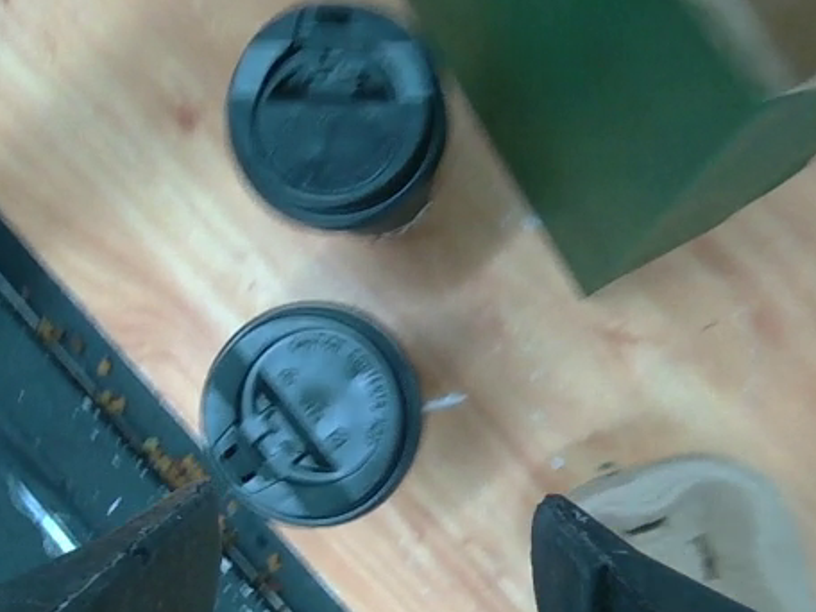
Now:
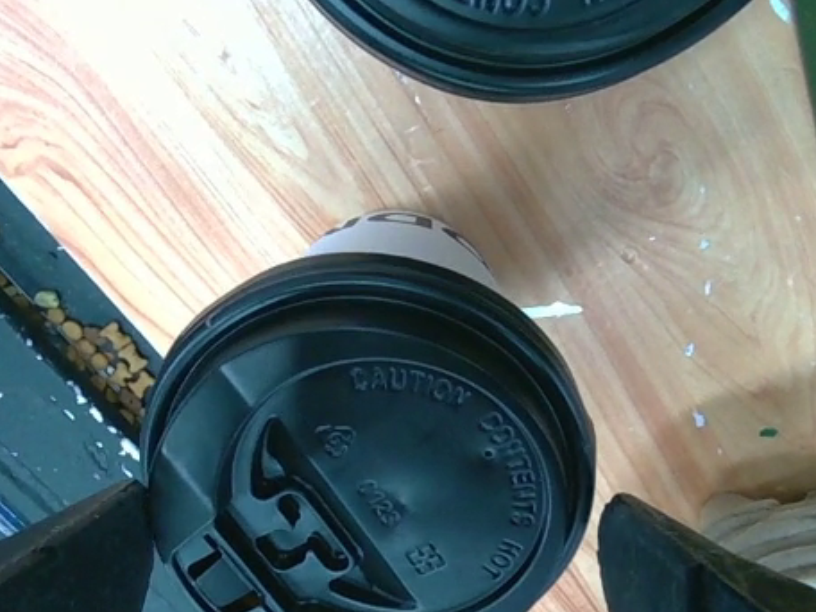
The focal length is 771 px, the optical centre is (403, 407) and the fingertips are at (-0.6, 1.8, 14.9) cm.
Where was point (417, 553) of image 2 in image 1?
[335, 435]
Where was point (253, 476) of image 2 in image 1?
[252, 408]
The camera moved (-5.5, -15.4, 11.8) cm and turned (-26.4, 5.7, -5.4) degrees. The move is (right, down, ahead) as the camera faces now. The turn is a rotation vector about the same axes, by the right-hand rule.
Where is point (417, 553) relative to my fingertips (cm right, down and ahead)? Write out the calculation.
In image 1: (335, 435)
Lens distortion: small
Without the rotation = (335, 435) rotated by (26.4, -5.7, 5.4) degrees = (260, 45)
Parallax in y = 45 − 553 = -508 px
Pixels from centre = 45 − 407 = -362 px
Depth = (focal length × move down − pixels from centre × move ahead) / parallax = (771 × (-15.4) − (-362) × 11.8) / (-508) = (-11873.4 − (-4271.6)) / (-508) = -7601.8 / (-508) = 15.0 cm
Right of the camera = (x − centre x) × depth / focal length = (417 − 403) × 15.0 / 771 = 0.3 cm
Down from the camera = (y − centre y) × depth / focal length = (553 − 407) × 15.0 / 771 = 2.8 cm
Offset = (right, down, depth) − fingertips = (0.3, 2.8, 15.0) − (-0.6, 1.8, 14.9) = (0.9, 1.0, 0.1) cm
Would the fingertips close on that exact spot? yes
